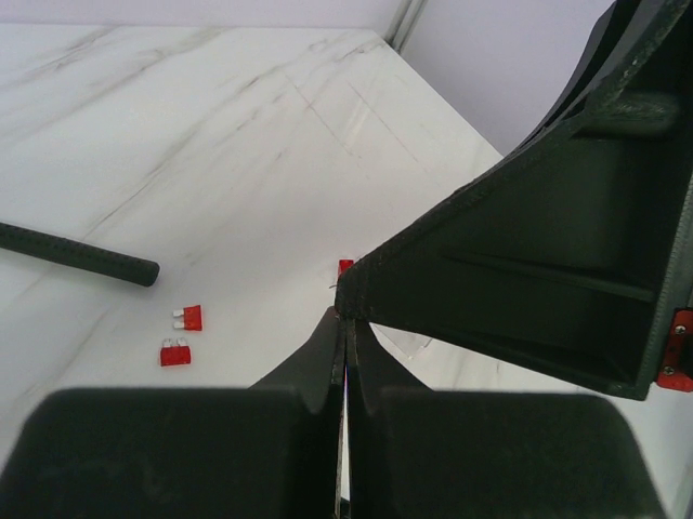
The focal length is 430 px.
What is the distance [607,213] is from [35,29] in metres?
0.516

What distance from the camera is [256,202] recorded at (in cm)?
38.7

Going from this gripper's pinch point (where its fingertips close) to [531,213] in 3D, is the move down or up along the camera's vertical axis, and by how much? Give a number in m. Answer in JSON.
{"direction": "up", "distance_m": 0.030}

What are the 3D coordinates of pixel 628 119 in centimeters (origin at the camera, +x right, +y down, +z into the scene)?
(6.1, -3.1, 9.1)

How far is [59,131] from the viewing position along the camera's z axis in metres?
0.349

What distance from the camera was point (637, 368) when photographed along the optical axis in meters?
0.095

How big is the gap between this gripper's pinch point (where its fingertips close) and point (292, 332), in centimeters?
18.2

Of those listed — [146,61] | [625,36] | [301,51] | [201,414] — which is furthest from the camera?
[301,51]

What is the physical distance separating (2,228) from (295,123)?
29.6cm

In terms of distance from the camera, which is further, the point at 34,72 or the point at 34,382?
the point at 34,72

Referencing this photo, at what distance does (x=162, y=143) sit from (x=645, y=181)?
1.262 feet

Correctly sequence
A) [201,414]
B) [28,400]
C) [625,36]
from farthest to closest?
[28,400] → [625,36] → [201,414]

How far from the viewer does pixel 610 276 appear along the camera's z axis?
0.103 meters

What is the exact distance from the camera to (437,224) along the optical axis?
113 mm

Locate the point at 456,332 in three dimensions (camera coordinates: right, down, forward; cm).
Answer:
(3.0, 2.0, 11.8)

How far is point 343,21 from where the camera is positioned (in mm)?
659

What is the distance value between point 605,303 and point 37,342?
29.7cm

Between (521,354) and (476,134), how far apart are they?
1.908ft

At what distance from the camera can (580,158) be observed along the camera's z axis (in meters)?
0.101

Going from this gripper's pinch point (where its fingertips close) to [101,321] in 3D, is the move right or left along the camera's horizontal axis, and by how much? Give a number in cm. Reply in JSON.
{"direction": "left", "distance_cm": 15.5}

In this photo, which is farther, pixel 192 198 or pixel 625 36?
pixel 192 198

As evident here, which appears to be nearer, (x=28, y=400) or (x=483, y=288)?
(x=483, y=288)

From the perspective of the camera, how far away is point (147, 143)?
0.379 metres

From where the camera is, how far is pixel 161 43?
1.531ft

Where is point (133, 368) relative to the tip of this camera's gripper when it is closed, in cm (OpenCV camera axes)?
(-12.9, 5.0, 11.7)

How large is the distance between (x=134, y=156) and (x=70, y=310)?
154 millimetres

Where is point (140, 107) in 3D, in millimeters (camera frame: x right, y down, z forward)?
(-196, -147, 400)
